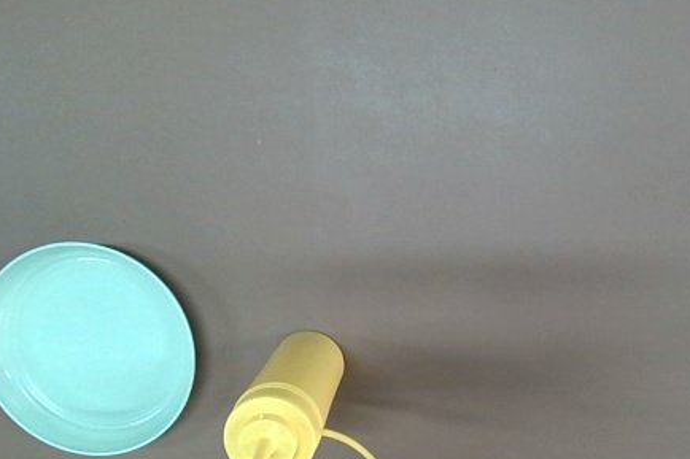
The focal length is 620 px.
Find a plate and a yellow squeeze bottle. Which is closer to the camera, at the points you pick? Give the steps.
Plate: at (85, 334), depth ≈ 56.3 cm
Yellow squeeze bottle: at (275, 428), depth ≈ 40.0 cm
Comparison: 40.0 < 56.3
Closer: yellow squeeze bottle
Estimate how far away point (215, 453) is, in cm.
59.0
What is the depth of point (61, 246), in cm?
52.6
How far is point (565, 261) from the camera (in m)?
0.538
